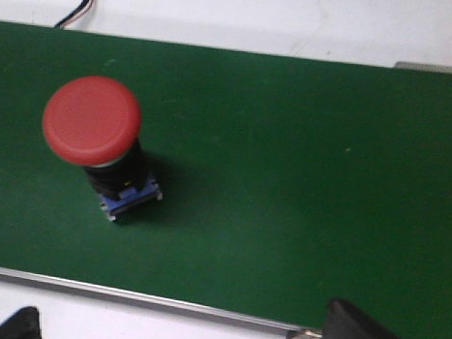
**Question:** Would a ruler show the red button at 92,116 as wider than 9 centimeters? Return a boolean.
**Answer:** false

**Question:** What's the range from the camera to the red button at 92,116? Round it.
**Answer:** approximately 7 inches

